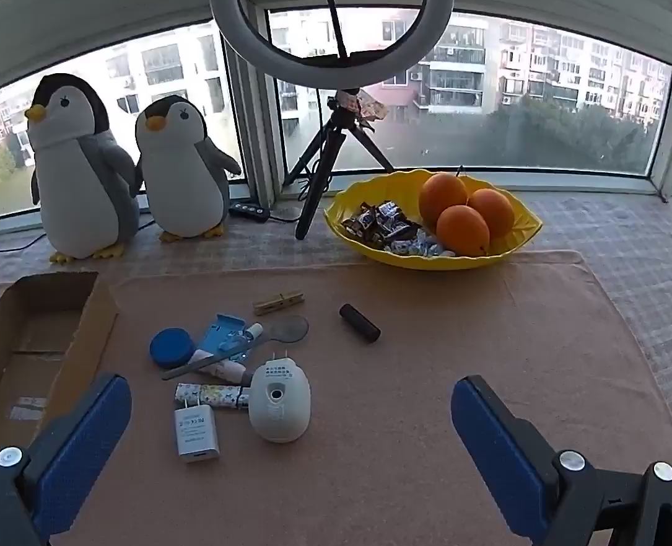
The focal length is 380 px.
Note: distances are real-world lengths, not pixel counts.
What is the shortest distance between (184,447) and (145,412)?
2.98 inches

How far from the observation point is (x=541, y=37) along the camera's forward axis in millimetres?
492

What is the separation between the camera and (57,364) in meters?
0.362

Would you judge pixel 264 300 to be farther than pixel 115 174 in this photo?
No

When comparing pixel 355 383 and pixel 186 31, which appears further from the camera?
pixel 186 31

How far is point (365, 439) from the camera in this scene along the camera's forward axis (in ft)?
1.045

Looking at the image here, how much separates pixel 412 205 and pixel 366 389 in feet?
1.042

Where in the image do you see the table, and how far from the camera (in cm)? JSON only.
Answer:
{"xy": [350, 486], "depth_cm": 28.5}

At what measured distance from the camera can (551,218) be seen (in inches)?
22.71

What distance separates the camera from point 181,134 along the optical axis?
456 mm

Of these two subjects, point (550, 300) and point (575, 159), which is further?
point (575, 159)

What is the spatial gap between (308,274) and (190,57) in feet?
1.225

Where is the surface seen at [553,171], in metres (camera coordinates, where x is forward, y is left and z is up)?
(0.663, -0.443, 0.198)

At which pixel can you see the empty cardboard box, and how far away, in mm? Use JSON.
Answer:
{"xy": [41, 331], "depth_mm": 396}

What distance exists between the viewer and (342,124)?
47.9 cm

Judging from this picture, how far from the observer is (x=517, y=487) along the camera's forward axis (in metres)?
0.071

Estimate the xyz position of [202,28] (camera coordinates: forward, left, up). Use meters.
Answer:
(0.455, 0.186, 0.363)

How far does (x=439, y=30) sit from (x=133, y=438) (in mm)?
526

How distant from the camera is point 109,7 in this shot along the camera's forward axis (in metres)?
0.357
